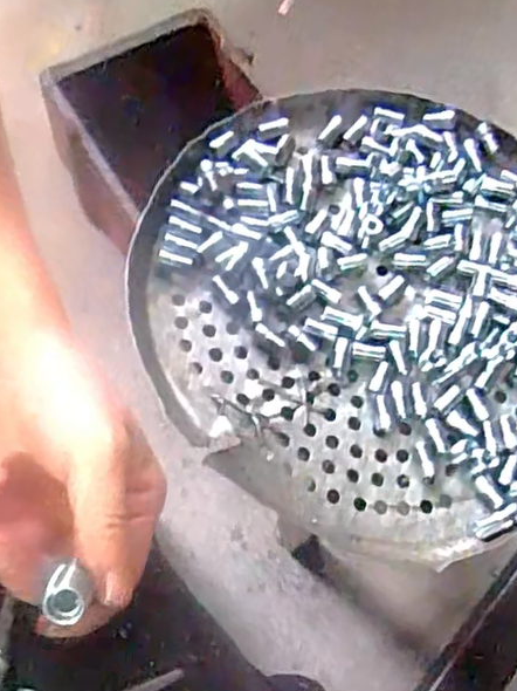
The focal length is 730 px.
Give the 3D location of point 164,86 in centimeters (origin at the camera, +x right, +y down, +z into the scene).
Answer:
(-11.8, -32.6, 96.5)

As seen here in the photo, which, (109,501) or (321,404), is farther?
(321,404)

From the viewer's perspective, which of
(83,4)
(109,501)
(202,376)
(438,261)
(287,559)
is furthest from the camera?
(83,4)

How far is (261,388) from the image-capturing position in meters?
0.54

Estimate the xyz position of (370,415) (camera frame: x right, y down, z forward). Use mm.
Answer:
(86, 55, 553)

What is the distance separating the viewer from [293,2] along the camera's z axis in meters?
1.18

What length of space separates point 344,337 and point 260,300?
7.2cm

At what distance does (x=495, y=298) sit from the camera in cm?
59.4

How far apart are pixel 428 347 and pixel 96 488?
14.43 inches

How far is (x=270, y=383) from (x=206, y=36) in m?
0.57

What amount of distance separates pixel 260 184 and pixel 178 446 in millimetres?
450

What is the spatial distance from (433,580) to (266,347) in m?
0.44

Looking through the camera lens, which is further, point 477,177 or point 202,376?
point 477,177

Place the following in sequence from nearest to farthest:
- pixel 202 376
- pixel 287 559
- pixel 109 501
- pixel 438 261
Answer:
pixel 109 501 < pixel 202 376 < pixel 438 261 < pixel 287 559

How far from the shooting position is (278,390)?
0.55 metres

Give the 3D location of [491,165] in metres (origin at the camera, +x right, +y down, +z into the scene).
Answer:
(0.200, -0.151, 0.634)

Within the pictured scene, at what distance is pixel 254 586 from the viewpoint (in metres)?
0.85

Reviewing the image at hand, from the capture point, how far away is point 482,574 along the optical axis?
32.86 inches

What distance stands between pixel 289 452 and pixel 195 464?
43.4 centimetres

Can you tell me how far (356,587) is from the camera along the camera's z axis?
0.85m

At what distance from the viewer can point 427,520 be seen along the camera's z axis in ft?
1.73

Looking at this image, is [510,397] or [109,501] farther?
[510,397]

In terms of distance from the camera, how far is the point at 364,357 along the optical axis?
569mm
